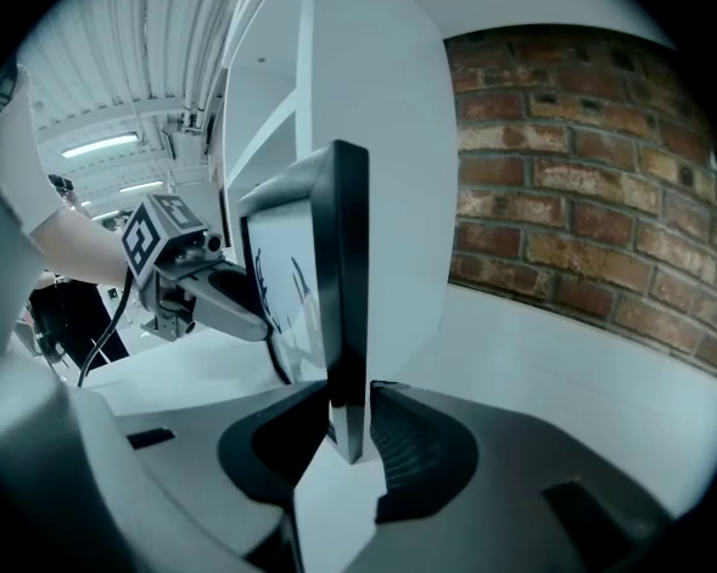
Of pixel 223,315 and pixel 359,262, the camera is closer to pixel 359,262.
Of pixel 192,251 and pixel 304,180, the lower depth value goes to pixel 304,180.
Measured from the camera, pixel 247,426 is 5 centimeters away.
